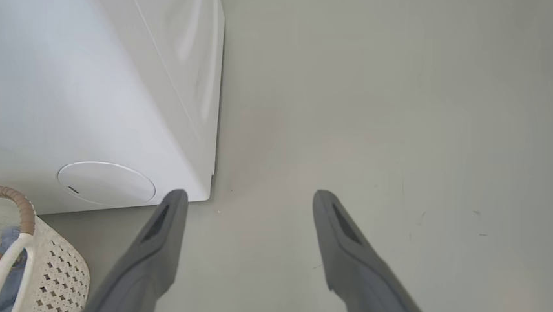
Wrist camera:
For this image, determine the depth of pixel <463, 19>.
55.5 cm
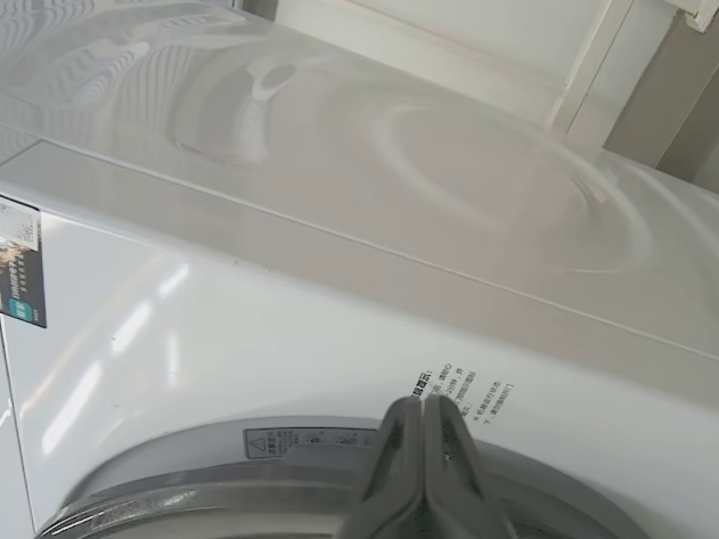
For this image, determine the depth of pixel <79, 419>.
28.3 cm
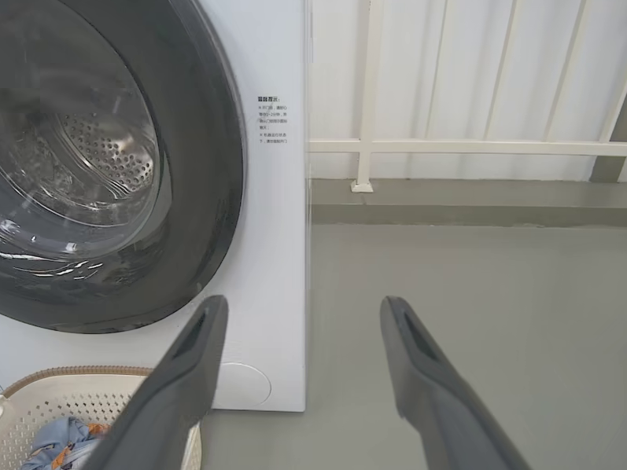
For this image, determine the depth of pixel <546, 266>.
103.1 cm
